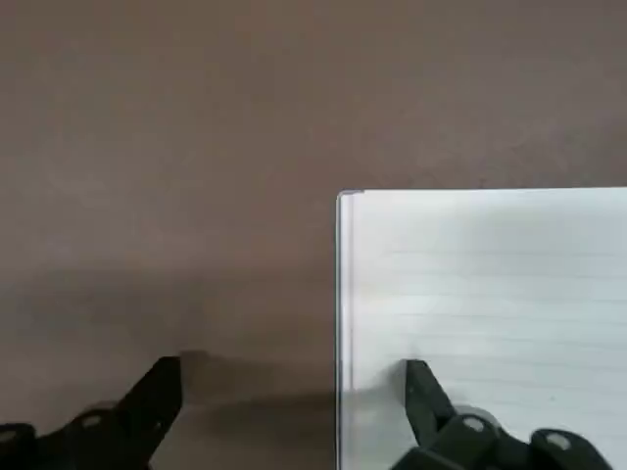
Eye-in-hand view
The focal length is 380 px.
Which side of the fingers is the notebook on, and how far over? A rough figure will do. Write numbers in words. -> Right by eight centimetres.
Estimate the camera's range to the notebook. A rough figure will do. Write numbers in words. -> Fifteen centimetres.
